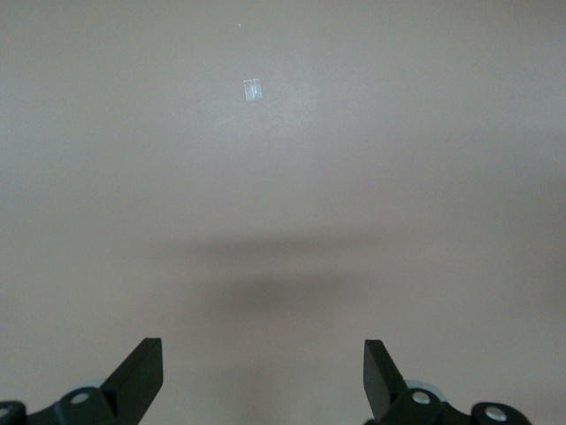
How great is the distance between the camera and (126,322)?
57.3cm

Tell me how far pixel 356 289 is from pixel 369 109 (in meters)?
0.287

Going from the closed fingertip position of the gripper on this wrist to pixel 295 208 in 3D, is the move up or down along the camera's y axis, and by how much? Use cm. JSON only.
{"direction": "up", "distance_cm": 7.5}

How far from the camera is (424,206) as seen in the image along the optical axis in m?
0.546

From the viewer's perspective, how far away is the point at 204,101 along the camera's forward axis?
517mm

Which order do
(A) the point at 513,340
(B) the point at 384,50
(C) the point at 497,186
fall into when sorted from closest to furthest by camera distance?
(B) the point at 384,50 → (C) the point at 497,186 → (A) the point at 513,340

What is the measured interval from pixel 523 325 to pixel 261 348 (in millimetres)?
451

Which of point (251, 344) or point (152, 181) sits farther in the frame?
point (251, 344)

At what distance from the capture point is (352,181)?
53.9 cm

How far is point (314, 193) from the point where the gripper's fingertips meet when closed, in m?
0.393

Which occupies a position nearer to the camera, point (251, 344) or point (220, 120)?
point (220, 120)

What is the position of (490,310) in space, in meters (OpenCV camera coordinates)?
(0.347, 0.159, 0.576)

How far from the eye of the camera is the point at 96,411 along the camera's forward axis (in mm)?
98

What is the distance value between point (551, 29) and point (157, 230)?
2.198 ft

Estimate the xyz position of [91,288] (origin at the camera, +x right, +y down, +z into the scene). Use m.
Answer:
(-0.321, 0.119, 0.563)

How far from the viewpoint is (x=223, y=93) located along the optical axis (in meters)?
0.516

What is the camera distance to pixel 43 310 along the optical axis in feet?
1.865

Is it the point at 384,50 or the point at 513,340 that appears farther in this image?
the point at 513,340

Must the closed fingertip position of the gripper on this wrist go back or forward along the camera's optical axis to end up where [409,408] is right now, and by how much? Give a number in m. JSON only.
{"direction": "back", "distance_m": 0.065}

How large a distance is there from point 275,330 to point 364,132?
0.354 meters

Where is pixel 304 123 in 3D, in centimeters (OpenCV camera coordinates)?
(2.9, -14.2, 52.4)

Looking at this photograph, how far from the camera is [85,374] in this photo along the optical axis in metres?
0.587

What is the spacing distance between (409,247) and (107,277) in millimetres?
498

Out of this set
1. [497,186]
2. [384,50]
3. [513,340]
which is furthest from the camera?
[513,340]

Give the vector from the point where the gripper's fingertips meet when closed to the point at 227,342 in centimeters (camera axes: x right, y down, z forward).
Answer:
(-8.8, 15.1, 41.6)

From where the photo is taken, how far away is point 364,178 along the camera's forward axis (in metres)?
0.538

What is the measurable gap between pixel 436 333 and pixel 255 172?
1.340ft
